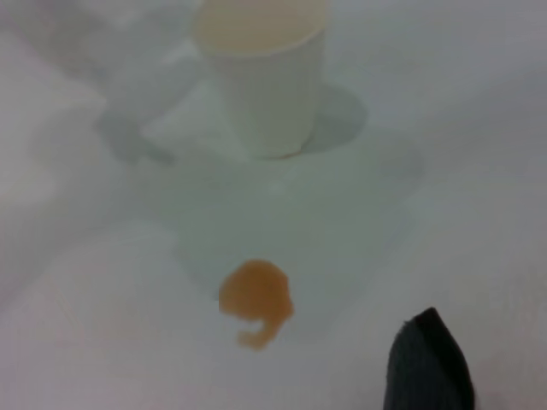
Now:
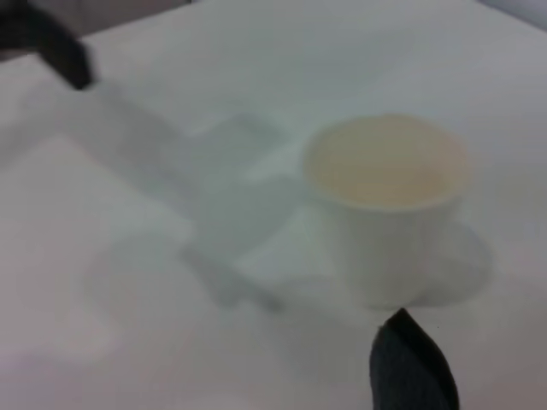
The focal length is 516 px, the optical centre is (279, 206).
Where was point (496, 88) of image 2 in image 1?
out of view
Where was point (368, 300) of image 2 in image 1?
[265, 152]
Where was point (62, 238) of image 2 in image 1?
[7, 124]
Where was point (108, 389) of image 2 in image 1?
[48, 231]
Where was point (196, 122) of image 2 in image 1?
[126, 21]
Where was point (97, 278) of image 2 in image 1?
[38, 153]
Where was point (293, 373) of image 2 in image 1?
[200, 209]
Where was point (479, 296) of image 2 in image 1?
[356, 144]
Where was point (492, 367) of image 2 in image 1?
[358, 193]
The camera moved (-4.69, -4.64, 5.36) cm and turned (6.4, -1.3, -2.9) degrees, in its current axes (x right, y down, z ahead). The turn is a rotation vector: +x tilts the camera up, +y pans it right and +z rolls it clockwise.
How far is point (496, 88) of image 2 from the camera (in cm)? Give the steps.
In image 1: out of view, so can't triangulate
Depth ≈ 39.8 cm
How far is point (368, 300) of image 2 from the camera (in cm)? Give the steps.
In image 1: (265, 152)
Lens distortion: small
Without the rotation = (265, 152) rotated by (-6.4, 1.3, 2.9) degrees = (278, 209)
Shift in y = 209 - 300 = -91 px
Pixels from centre = 209 - 206 = 3 px
Depth = (focal length × move down - pixels from centre × move ahead) / shift = (516 × (-4.64) - 3 × 5.36) / (-91) = (-2394.24 - 16.08) / (-91) = -2410.32 / (-91) = 26.5 cm
